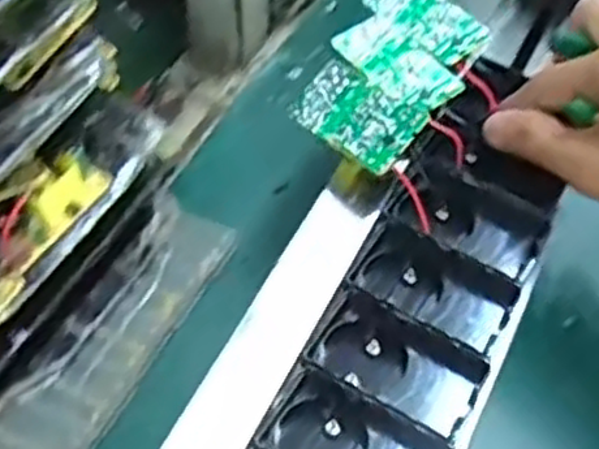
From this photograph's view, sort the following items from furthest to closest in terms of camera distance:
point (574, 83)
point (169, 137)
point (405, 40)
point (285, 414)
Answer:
point (169, 137) → point (405, 40) → point (574, 83) → point (285, 414)

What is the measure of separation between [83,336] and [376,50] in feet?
0.67

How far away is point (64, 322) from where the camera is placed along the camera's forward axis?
42.5cm

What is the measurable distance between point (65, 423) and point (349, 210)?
0.17 meters

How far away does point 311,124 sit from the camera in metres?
0.42

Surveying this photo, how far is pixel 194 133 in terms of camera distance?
0.53 meters

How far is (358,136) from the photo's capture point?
0.41 m

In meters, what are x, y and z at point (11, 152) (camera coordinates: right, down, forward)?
(-0.112, -0.027, 0.347)

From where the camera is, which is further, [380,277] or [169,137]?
[169,137]

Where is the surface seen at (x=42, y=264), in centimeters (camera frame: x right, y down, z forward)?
(-11.0, 1.8, 37.9)

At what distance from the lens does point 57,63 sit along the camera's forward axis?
1.255ft

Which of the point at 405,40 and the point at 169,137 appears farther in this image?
the point at 169,137

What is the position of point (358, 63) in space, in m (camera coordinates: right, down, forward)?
(0.030, -0.080, 0.445)

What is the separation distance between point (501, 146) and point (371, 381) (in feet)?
0.45

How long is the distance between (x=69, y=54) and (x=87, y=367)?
0.478ft

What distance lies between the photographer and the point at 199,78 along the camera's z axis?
1.843 feet

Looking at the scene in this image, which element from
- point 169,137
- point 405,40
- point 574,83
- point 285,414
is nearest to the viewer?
point 285,414

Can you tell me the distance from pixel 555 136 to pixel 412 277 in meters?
0.09

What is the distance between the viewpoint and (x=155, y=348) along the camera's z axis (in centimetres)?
42.9

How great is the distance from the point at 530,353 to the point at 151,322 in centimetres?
20.0

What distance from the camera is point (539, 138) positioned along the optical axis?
40.7 cm

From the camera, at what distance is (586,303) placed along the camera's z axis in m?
0.48
